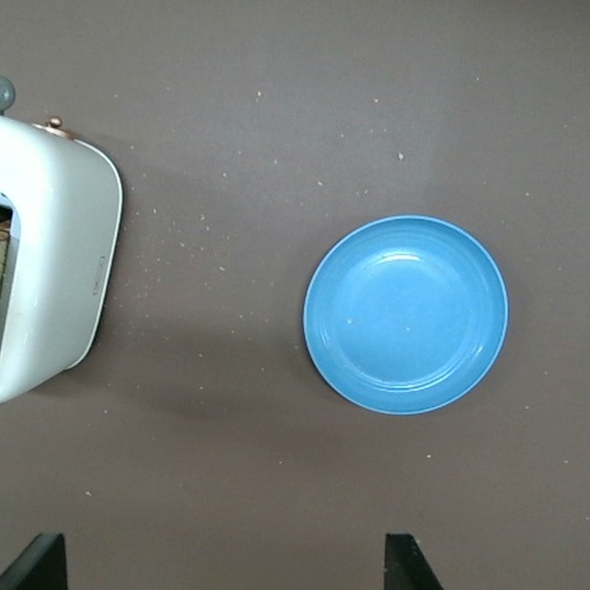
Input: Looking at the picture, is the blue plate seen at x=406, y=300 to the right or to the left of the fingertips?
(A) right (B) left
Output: A
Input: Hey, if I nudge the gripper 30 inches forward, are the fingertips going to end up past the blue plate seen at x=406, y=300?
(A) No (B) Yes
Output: B
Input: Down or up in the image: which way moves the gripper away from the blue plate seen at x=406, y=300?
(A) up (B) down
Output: B
